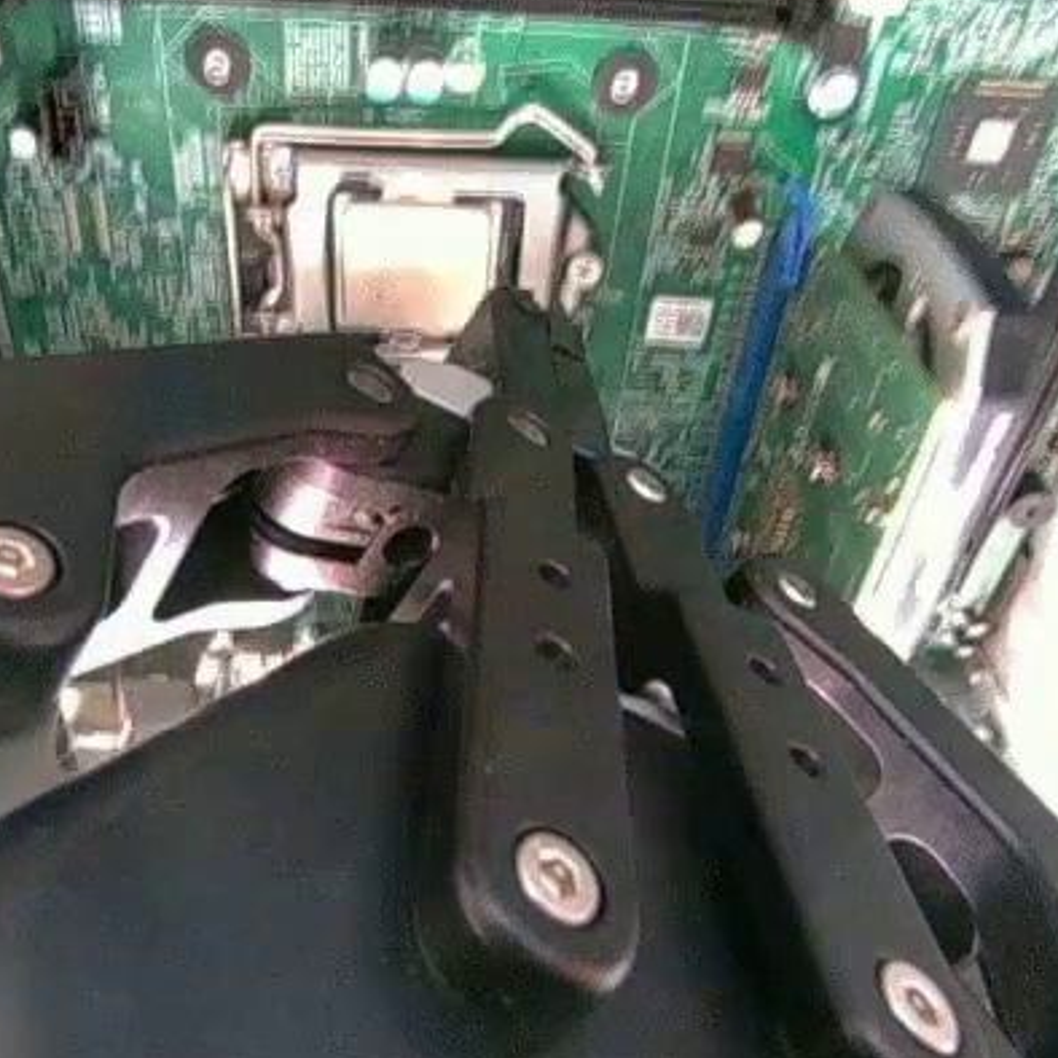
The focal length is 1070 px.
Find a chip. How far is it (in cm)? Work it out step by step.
Pixel: (989, 146)
Endpoints: (935, 136), (1048, 136)
Size in pixels = 1048 - 935 = 113 px
Real size: about 2.2 cm
Distance from the camera = focal length * real size / size in pixels = 1070 * 2.2 / 113 = 20.8 cm
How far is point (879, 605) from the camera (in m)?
0.18
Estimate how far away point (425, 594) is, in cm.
10.1
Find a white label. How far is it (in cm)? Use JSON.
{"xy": [678, 323], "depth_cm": 23.0}
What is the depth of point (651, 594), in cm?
10.4
